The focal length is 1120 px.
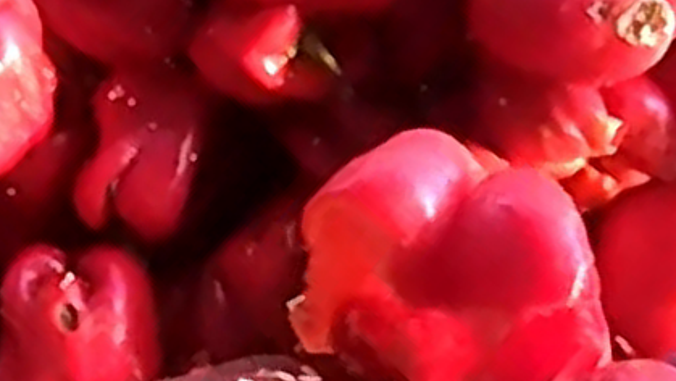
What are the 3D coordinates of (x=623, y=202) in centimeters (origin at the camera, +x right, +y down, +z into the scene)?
(13.7, 0.5, 57.0)

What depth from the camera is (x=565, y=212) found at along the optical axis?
0.790 feet

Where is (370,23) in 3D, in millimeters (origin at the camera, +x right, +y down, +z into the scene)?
(17, -89, 600)

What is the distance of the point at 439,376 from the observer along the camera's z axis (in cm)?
26.4

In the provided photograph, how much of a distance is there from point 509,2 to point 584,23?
35 mm

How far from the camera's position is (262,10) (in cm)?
56.6

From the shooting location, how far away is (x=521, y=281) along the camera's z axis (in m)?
0.238

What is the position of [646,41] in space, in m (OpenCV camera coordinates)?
(0.130, -0.064, 0.499)

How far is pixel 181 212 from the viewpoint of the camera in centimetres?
62.0

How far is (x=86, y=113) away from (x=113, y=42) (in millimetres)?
47

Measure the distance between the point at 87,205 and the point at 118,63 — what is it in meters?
0.083

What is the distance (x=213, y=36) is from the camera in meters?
0.584

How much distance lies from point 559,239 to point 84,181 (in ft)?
1.361

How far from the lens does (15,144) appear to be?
0.601m

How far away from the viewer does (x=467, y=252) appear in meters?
0.244

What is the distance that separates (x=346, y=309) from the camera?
0.301 meters
